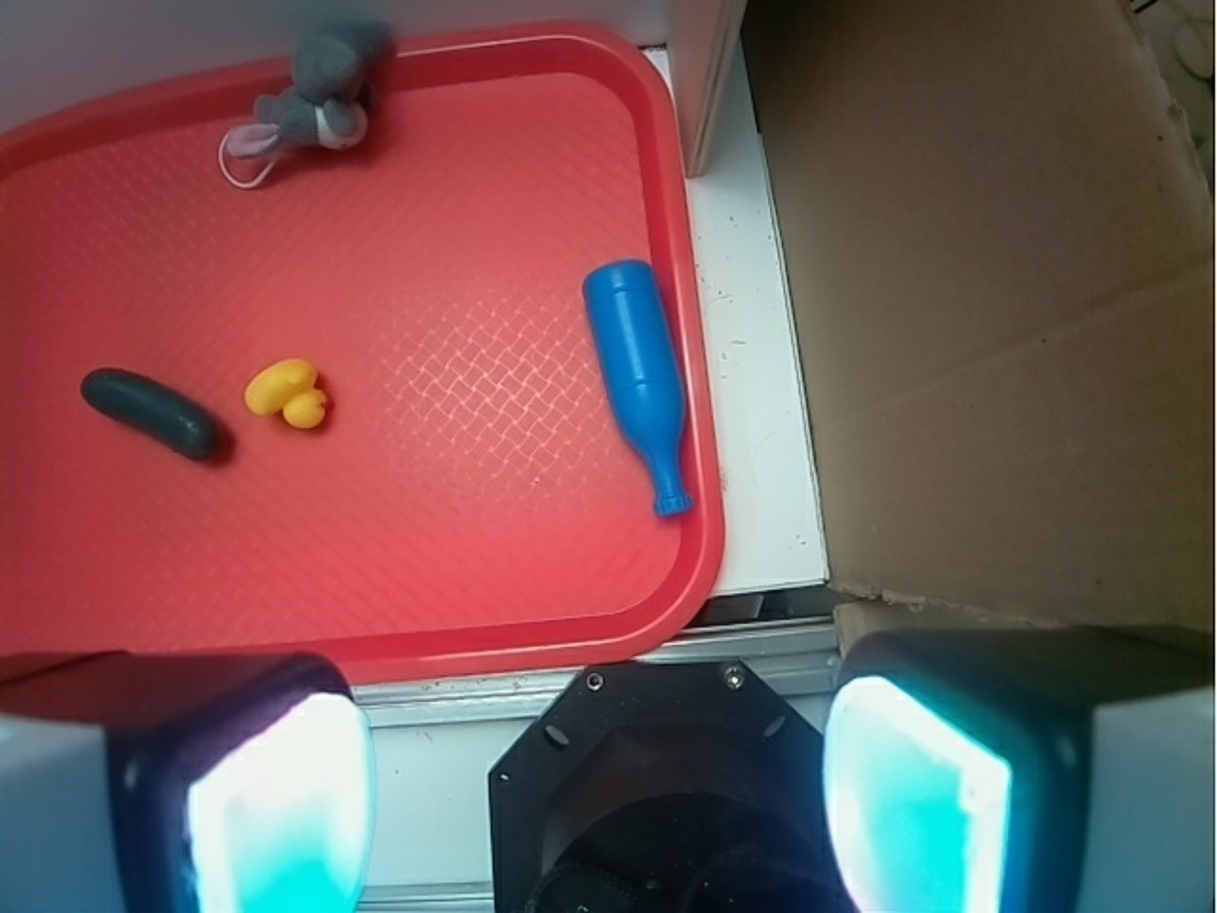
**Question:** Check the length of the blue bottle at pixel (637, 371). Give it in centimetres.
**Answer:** roughly 11.5 cm

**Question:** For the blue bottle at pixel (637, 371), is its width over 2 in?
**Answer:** no

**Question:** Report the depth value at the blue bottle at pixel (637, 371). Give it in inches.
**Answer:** roughly 10.7 in

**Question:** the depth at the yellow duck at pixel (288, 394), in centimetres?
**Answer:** roughly 28.8 cm

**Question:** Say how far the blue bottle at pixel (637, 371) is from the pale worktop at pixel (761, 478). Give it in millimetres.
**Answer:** roughly 81 mm

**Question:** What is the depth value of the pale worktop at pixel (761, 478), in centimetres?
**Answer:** roughly 29.9 cm

